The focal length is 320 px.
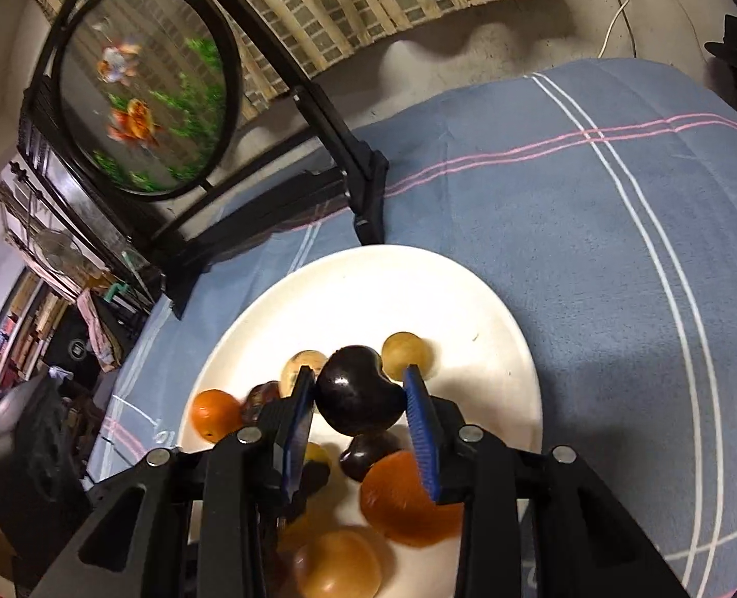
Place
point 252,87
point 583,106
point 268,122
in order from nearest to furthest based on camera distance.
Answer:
point 583,106 → point 252,87 → point 268,122

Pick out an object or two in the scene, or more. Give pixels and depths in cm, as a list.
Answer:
- glossy dark fruit (357, 396): 10.8 cm

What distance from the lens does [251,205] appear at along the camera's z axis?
0.348m

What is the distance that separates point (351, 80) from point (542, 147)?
30.05 inches

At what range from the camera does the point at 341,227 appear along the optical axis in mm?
324

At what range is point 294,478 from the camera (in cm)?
7.4

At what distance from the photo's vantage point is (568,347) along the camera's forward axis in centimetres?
13.7

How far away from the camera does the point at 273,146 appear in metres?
0.282

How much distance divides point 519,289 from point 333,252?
7.39 inches

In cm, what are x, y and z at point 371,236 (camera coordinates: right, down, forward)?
(0.3, -5.4, 27.2)

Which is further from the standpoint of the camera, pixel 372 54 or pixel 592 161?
pixel 372 54

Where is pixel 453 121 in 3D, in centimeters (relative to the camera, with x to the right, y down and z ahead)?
(9.8, -20.0, 30.9)

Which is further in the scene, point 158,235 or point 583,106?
point 158,235

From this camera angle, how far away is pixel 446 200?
0.248 m

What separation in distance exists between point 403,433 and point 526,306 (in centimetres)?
9.7

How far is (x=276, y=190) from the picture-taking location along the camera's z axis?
0.327 m

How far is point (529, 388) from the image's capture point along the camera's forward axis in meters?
0.114

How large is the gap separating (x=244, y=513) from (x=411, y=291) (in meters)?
0.164
